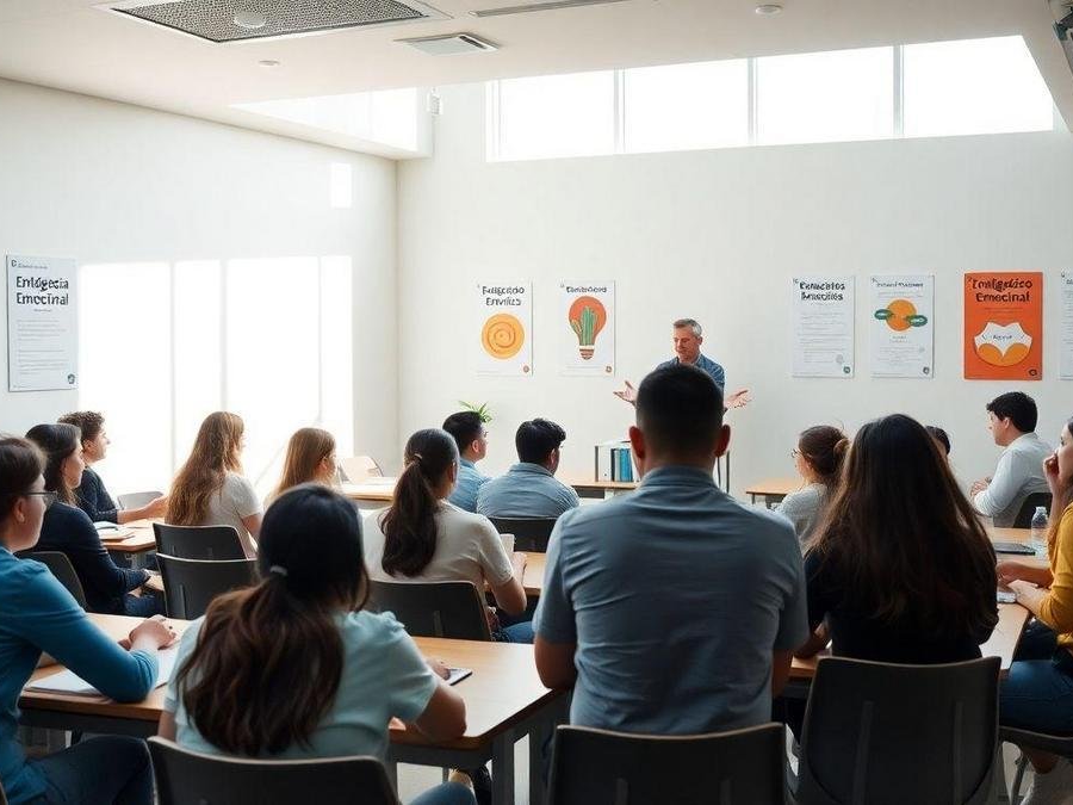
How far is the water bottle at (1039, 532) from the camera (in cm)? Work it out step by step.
Edges: (1039, 505), (1039, 557)
Real size: about 20.3 cm
Size in pixels = 557 - 505 = 52 px
Focal length: about 1260 px
Depth = focal length * real size / size in pixels = 1260 * 20.3 / 52 = 491.9 cm
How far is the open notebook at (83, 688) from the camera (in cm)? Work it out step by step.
Edges: (25, 687), (176, 658)
Real size: about 35.1 cm
Size in pixels = sqrt((176 - 25)^2 + (687 - 658)^2) = 154 px
Depth = focal length * real size / size in pixels = 1260 * 35.1 / 154 = 287.2 cm
